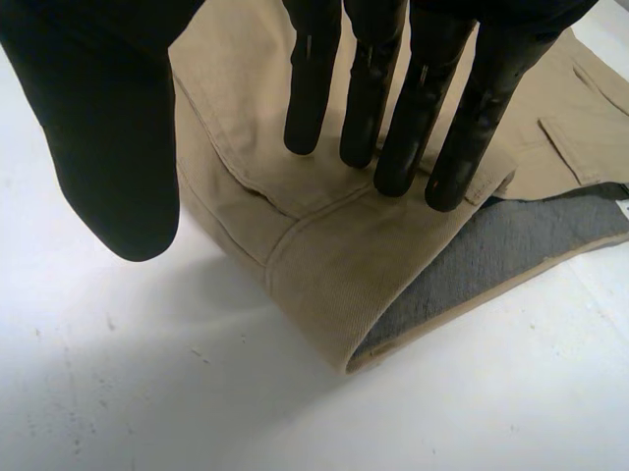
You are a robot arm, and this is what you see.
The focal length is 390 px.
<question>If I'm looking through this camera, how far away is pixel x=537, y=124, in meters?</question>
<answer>0.258 m</answer>
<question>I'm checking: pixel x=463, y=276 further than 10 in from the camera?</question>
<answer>no</answer>
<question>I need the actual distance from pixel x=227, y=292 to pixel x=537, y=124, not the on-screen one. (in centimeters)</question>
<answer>23.2 cm</answer>
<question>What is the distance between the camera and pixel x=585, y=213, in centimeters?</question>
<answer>22.8 cm</answer>
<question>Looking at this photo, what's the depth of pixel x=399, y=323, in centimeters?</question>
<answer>16.4 cm</answer>
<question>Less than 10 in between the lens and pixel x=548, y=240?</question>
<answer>yes</answer>
